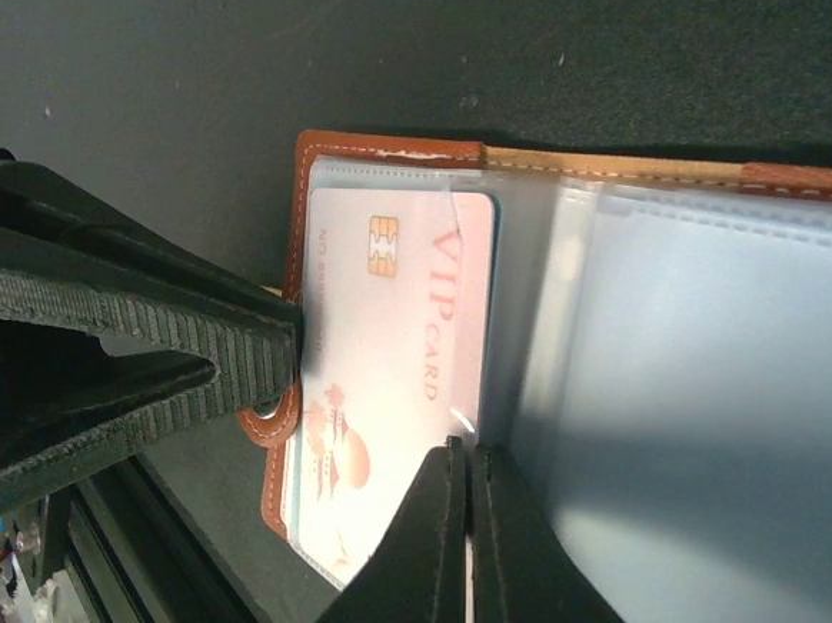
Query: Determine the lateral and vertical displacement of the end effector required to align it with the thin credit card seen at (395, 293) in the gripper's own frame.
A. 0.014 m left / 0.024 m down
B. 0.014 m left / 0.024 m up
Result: B.
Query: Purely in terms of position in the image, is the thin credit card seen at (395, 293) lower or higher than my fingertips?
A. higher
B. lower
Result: A.
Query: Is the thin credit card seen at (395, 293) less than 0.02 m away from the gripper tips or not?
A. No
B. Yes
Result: A.
